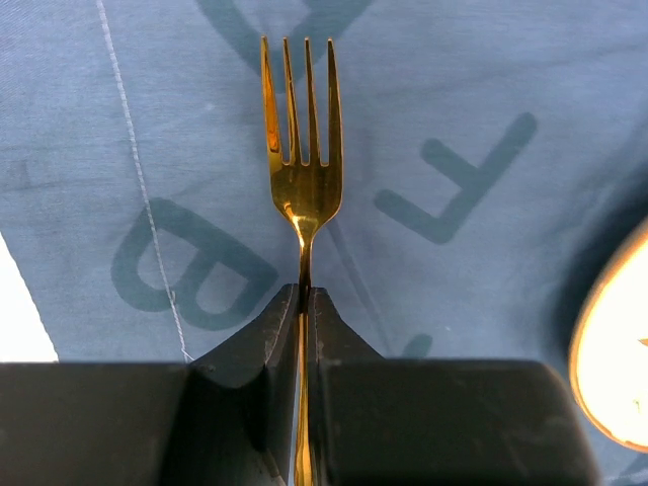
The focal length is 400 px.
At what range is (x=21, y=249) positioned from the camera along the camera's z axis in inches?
5.35

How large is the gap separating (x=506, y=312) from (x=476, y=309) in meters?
0.02

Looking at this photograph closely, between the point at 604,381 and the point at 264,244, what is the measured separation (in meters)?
0.18

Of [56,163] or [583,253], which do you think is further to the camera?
[583,253]

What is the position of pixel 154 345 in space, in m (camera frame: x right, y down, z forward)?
(-0.068, 0.040, 0.163)

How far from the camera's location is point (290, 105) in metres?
0.12

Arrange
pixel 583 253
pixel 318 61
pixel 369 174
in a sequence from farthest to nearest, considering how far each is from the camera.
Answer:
1. pixel 583 253
2. pixel 369 174
3. pixel 318 61

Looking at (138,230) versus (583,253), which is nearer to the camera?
(138,230)

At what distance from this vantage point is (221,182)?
134 mm

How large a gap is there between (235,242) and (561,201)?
0.424 ft

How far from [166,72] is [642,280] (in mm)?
210

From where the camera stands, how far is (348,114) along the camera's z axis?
0.13 metres

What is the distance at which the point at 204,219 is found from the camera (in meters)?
0.14

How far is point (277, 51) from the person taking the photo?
118mm

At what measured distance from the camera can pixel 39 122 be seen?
0.12 meters

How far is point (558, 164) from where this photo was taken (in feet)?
0.49

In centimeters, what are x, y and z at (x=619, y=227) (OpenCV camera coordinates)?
(12.8, -1.0, 16.6)
